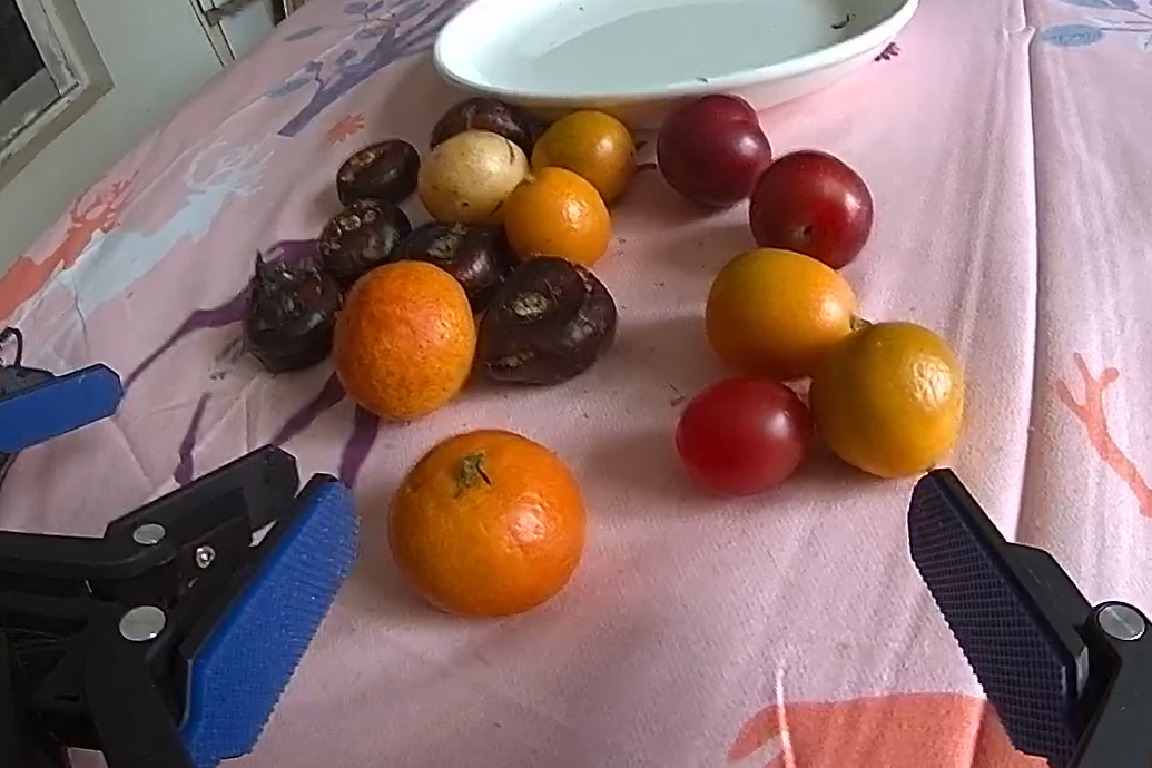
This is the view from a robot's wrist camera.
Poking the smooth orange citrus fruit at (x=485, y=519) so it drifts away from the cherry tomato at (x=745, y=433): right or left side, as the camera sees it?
Right.
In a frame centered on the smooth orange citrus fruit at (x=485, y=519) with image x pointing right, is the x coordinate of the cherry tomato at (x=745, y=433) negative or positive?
Positive.
